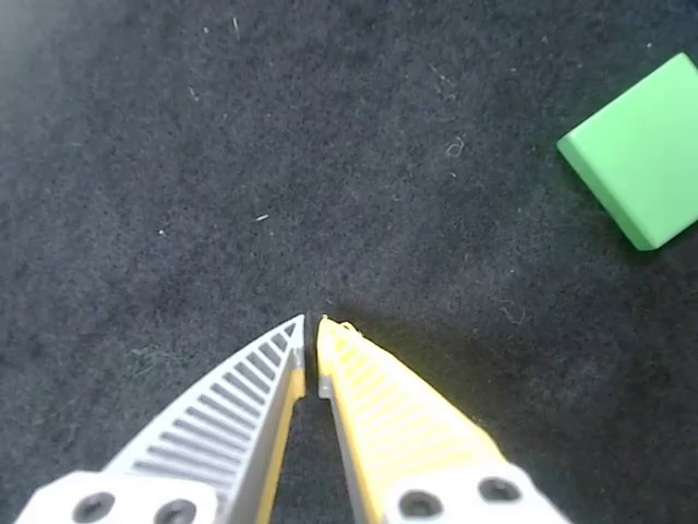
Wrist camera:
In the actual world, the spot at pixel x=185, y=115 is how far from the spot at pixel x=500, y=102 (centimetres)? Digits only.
8.3
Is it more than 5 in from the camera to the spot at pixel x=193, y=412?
nope
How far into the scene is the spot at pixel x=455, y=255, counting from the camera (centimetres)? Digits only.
13.0
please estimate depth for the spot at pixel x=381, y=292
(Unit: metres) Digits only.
0.130
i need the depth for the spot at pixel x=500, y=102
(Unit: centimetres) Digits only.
12.9
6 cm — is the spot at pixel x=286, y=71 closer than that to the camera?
nope
